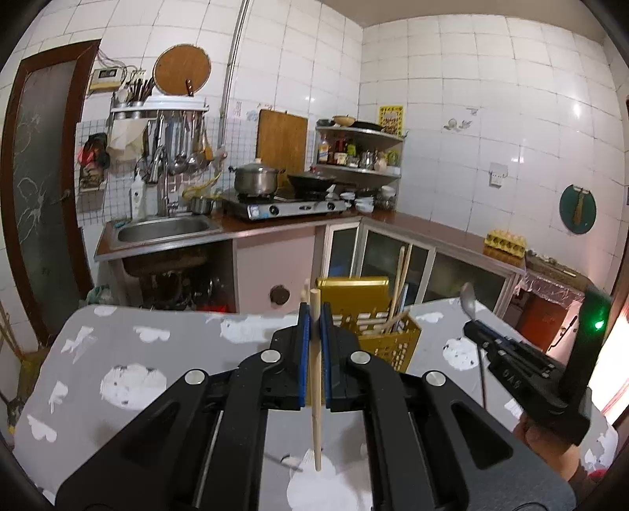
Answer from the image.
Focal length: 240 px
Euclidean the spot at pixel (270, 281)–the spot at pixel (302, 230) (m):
0.34
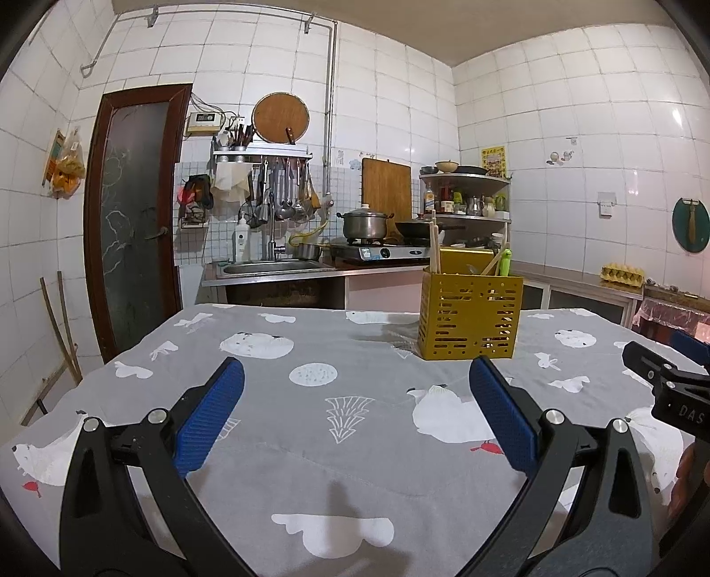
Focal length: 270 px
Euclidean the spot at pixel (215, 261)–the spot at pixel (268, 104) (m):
1.02
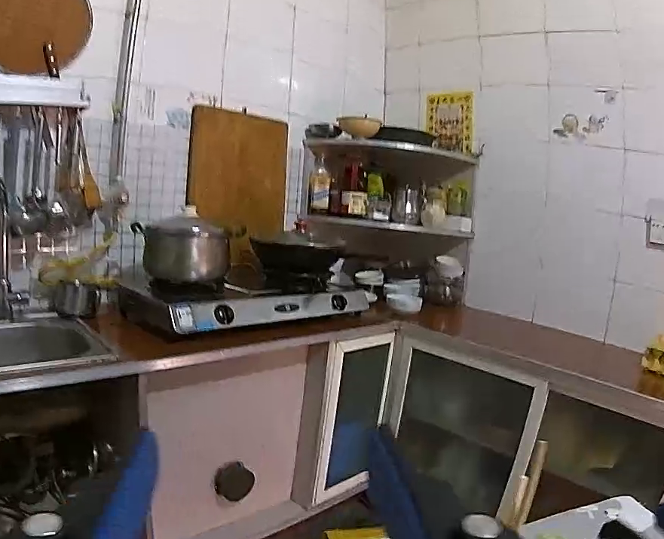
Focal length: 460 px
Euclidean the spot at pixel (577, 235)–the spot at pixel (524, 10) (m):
1.02
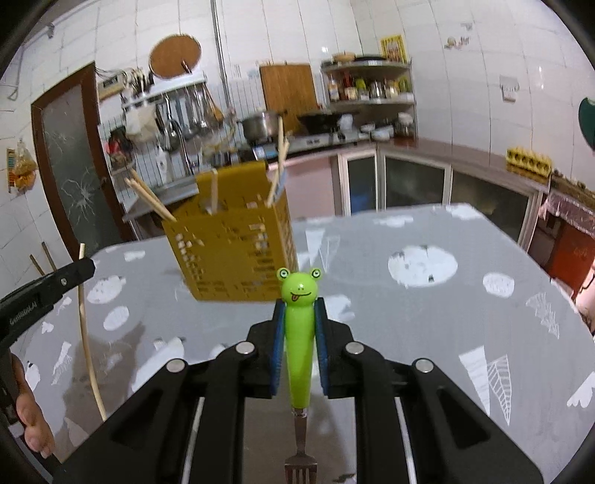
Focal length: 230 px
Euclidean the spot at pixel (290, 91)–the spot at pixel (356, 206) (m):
1.02
